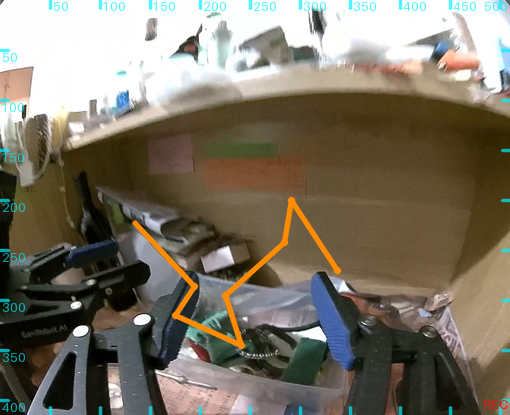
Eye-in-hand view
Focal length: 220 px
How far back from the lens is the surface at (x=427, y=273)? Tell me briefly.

Maybe 30.6 cm.

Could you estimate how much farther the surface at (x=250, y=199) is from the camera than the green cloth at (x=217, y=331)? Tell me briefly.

About 18.0 cm further away.

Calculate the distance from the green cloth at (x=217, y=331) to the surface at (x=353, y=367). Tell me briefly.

Around 22.7 cm.

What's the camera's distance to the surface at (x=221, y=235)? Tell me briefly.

It's roughly 48.0 cm from the lens.

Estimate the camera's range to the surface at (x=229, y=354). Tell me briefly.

I'd say 21.9 cm.

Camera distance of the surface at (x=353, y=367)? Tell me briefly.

5.7 cm.

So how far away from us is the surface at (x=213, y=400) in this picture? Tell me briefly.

Close to 20.0 cm.

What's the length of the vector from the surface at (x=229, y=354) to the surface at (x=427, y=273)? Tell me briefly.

I get 36.7 cm.

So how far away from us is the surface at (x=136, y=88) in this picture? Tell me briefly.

Close to 23.2 cm.

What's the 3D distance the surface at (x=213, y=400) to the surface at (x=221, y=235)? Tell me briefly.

Roughly 33.6 cm.

